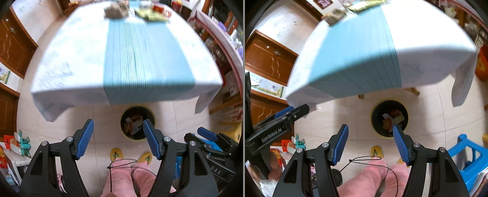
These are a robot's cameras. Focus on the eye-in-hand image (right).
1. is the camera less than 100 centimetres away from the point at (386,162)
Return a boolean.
true
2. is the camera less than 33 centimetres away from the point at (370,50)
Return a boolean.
true
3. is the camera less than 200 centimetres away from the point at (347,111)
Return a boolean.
true
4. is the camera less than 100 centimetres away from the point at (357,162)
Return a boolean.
true
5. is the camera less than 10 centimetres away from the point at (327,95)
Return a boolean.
false
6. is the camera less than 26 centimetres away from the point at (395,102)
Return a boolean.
false
